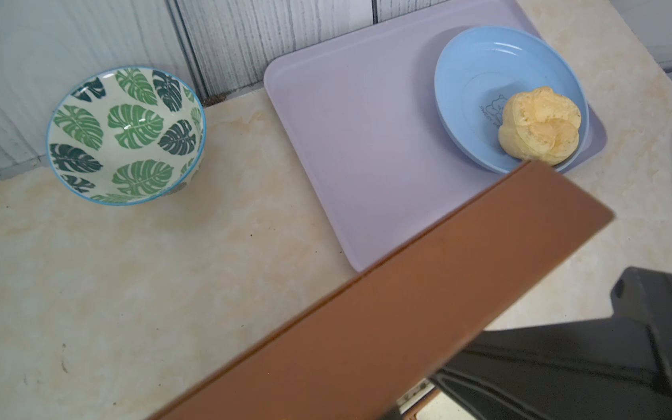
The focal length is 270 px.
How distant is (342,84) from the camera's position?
33.3cm

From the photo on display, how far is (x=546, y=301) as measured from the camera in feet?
0.888

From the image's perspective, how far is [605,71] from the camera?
1.222 ft

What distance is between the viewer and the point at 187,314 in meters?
0.254

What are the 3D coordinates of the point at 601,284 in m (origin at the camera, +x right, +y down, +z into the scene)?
(0.305, 0.080, 0.280)

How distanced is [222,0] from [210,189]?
0.542ft

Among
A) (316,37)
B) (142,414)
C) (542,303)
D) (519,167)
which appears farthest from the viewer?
(316,37)

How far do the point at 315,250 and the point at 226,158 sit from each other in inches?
5.28

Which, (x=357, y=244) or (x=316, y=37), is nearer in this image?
(x=357, y=244)

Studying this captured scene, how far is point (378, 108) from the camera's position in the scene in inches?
12.83

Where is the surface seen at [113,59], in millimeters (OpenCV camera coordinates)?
(-189, -120, 250)

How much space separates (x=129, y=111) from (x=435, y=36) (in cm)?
37.2

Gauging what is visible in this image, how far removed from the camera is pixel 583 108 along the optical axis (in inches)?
12.40

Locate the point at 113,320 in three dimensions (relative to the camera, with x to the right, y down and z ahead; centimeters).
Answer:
(-19.7, 9.3, 25.0)

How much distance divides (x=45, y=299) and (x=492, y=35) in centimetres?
55.4

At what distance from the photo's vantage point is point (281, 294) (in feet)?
0.859

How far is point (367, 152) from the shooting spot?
0.308m

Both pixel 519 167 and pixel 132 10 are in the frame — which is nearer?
pixel 519 167

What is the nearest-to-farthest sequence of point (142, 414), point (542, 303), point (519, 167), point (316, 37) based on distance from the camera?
point (519, 167) < point (142, 414) < point (542, 303) < point (316, 37)

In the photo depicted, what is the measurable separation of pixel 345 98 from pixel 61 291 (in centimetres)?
32.9

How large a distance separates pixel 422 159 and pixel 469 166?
59 mm

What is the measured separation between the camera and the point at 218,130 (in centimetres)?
30.8
